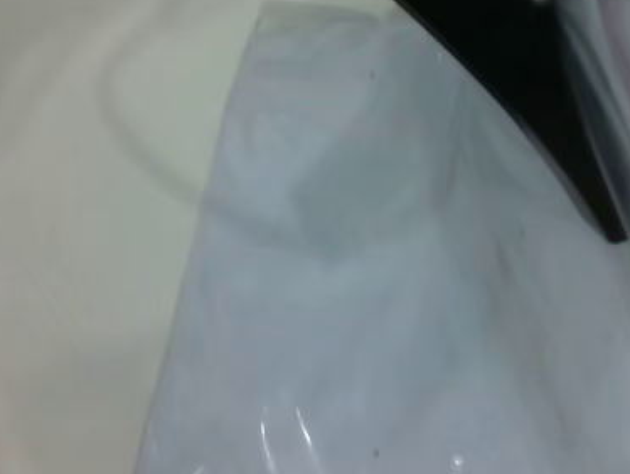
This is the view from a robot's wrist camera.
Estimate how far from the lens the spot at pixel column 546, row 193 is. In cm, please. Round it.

27 cm

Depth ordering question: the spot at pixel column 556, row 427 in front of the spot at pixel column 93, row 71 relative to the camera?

Yes

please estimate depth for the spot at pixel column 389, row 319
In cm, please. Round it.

28 cm

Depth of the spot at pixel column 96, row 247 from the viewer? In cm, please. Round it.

32 cm

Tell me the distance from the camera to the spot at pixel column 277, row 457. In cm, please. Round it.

28 cm

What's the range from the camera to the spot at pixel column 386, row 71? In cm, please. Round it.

30 cm

